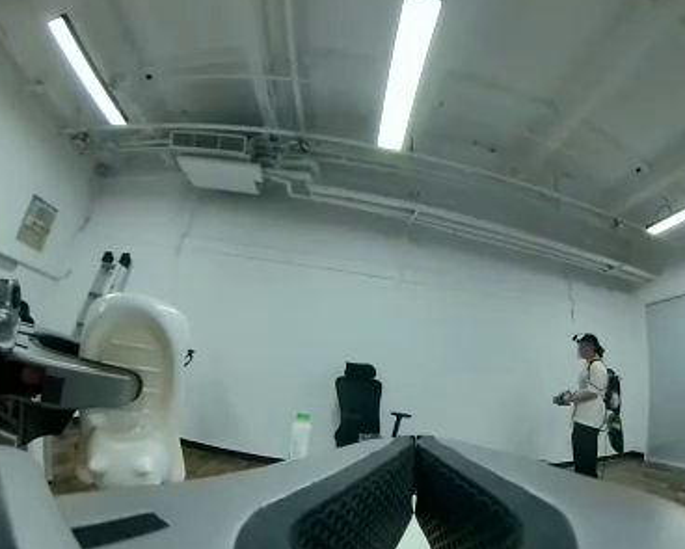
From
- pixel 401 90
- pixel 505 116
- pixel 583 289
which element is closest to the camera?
pixel 401 90

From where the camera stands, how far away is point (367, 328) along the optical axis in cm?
298.6

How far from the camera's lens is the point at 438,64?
222.1 cm

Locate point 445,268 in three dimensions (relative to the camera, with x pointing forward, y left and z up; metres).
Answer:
(3.199, -1.224, 0.078)

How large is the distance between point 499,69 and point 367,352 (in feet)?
10.23

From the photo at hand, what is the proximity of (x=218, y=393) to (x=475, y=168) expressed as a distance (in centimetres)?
339.7

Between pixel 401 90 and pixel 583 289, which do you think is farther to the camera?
pixel 583 289

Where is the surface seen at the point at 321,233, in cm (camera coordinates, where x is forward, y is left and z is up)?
(334.3, 25.5, 47.6)

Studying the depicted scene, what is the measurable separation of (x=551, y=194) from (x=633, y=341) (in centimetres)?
306.0

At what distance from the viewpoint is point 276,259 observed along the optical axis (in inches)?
127.78

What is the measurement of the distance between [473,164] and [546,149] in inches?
34.90

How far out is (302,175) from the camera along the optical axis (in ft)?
9.45

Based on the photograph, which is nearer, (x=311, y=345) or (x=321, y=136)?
(x=321, y=136)

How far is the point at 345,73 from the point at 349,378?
9.584 ft

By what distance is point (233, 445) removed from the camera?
2.65m

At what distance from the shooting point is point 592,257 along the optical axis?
2.63 metres

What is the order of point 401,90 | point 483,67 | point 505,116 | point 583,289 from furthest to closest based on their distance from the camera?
1. point 583,289
2. point 505,116
3. point 483,67
4. point 401,90

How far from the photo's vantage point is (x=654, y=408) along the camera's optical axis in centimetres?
209.5

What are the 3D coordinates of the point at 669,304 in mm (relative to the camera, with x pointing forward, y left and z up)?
(2239, -4505, -328)

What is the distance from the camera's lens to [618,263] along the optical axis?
2563mm

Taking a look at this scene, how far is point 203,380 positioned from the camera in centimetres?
285.6

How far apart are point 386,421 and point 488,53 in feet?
12.18

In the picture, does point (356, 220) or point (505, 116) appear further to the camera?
point (356, 220)
